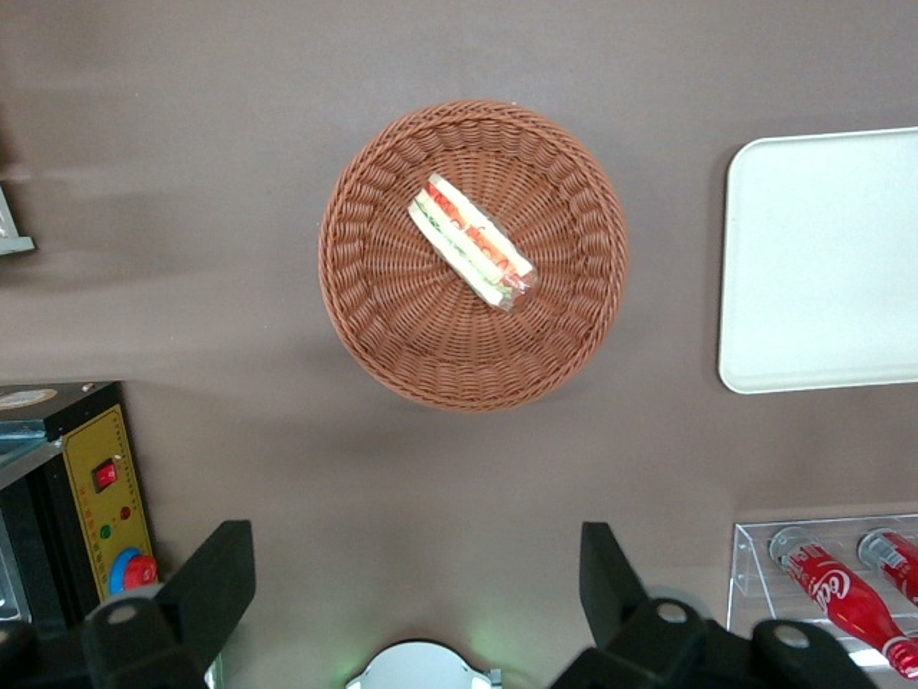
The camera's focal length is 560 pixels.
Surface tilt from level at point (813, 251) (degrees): 0°
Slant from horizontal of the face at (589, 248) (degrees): 61°
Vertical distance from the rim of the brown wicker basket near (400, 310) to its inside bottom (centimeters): 4.8 cm
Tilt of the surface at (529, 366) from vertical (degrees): 38°
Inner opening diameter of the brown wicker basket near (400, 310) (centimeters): 27.3 cm
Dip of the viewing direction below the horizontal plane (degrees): 76°
